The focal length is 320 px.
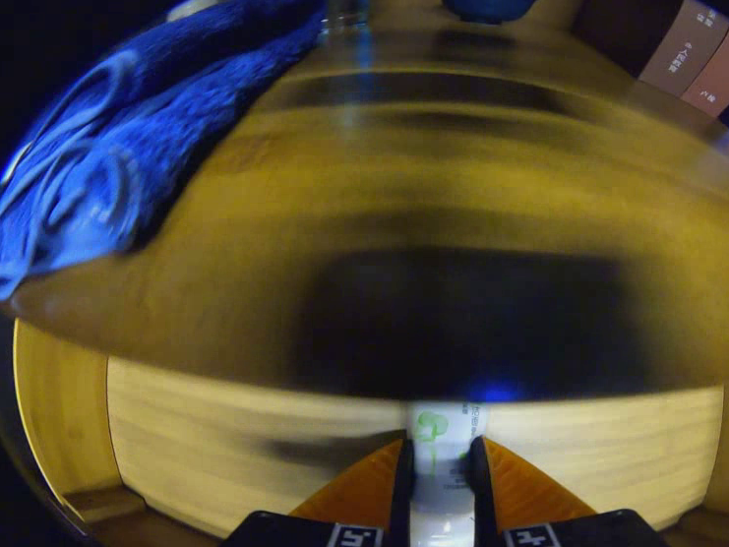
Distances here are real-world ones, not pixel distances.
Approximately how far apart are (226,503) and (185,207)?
23.0 cm

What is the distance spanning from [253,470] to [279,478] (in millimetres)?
18

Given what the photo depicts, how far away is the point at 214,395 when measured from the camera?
0.166 m

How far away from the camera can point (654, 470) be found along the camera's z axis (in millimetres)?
103

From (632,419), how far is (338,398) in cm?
17.5

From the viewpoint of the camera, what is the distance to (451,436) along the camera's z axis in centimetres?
12.2

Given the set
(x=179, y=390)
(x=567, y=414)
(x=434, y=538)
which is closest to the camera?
(x=434, y=538)

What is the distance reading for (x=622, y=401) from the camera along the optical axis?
0.417 feet

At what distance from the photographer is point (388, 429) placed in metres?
0.146

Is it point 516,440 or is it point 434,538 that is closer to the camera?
point 434,538

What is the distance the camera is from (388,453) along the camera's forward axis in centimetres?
11.9

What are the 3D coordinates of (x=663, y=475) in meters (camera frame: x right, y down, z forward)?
(0.190, 0.152, 0.099)

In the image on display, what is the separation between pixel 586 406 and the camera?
0.431 feet

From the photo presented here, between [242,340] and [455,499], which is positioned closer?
[455,499]

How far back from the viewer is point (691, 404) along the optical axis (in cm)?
11.2

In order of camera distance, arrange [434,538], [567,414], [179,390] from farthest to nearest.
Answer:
[179,390], [567,414], [434,538]

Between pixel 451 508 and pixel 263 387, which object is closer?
pixel 451 508

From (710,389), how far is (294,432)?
0.938ft

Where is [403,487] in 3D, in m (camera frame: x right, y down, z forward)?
(0.009, 0.083, 0.087)

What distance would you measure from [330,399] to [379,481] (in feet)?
0.219

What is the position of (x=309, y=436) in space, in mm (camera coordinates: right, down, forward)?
(-35, 96, 150)

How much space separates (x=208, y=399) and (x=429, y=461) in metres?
0.134

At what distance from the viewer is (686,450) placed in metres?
0.100
